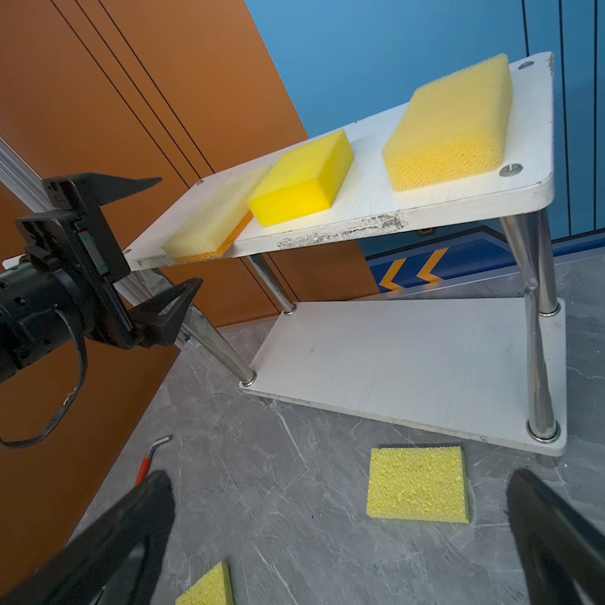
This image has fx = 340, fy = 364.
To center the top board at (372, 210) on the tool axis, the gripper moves 0.8 in right and 1.3 in up.
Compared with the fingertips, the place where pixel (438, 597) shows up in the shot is lower.
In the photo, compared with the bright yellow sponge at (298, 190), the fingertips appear lower.
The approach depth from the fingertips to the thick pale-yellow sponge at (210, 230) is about 10.0 in.
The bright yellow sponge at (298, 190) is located 8.4 in from the end effector's fingertips.
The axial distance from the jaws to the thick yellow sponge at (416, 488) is 8.6 in.
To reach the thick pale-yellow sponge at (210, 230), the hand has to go left.
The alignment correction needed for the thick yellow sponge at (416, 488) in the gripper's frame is 3.7 in right and 12.0 in down.
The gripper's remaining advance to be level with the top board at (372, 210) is 6.7 in.
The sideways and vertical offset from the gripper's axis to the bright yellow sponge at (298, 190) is 1.4 in left and 1.5 in up.
